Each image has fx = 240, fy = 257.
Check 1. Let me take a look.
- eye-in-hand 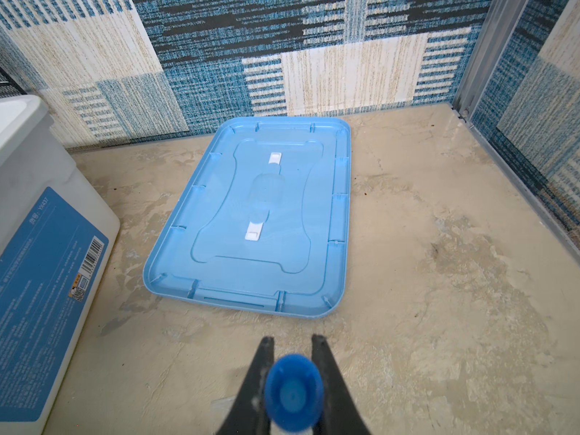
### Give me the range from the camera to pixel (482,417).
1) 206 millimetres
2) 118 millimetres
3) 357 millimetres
1

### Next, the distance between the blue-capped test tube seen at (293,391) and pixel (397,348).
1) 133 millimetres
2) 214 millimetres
2

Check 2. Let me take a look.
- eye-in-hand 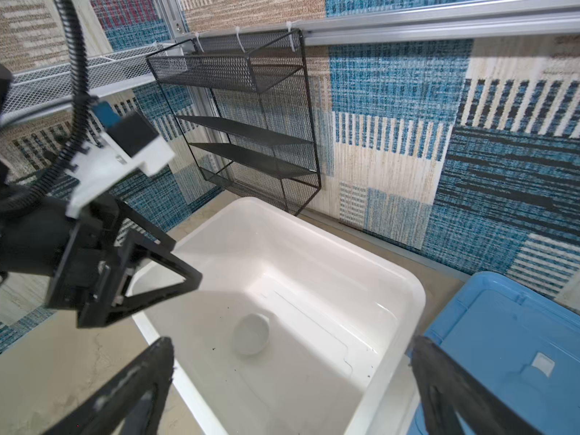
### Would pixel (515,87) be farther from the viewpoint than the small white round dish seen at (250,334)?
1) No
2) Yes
1

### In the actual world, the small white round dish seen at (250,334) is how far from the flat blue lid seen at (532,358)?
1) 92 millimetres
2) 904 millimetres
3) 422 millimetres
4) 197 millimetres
3

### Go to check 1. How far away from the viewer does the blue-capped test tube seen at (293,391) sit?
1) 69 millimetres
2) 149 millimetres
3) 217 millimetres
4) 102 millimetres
1

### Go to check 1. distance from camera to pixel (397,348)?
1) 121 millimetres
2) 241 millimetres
2

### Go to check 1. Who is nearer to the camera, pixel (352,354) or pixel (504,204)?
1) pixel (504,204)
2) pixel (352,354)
2

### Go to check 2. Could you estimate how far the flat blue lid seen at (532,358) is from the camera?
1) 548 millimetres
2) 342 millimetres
2

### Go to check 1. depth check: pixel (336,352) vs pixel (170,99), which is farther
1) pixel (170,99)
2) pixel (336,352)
1

